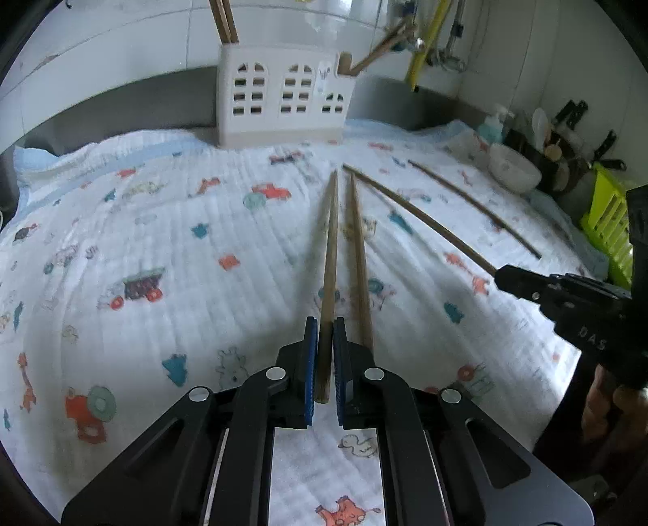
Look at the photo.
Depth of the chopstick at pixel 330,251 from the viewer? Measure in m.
~0.168 metres
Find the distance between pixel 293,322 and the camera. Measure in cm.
~14.0 centimetres
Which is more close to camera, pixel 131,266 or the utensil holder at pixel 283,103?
pixel 131,266
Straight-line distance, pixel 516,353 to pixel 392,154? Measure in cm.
~32.0 centimetres
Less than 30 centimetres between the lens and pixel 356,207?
yes
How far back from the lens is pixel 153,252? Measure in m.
~0.154 metres
